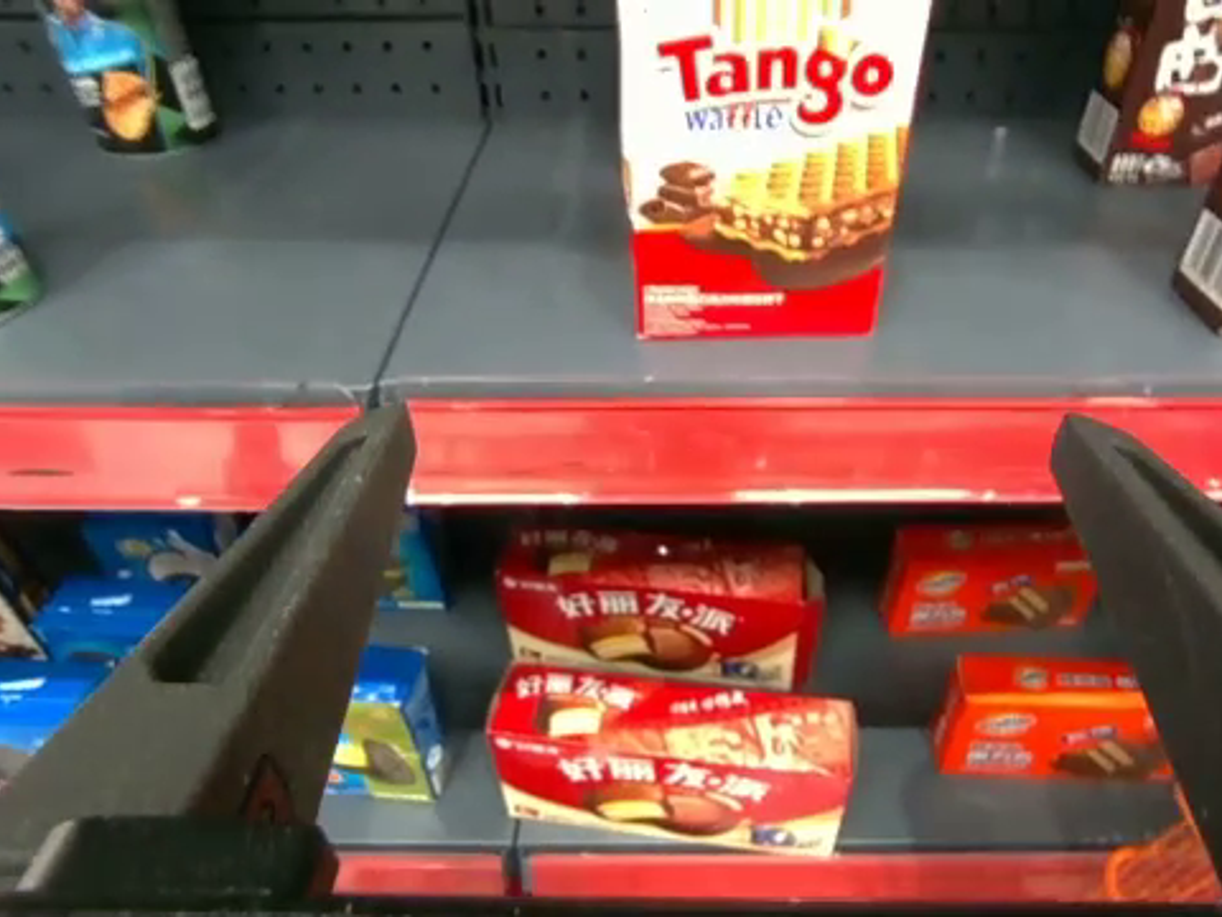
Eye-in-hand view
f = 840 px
### So how long's the cracker box seen at (x=642, y=755)?
0.230 m

### Is the wafer box seen at (x=767, y=80) farther from the camera than the red edge strip seen at (x=660, y=449), or is it the other way around?
The red edge strip

### Depth of the cracker box seen at (x=642, y=755) from the viewer?
0.526 m

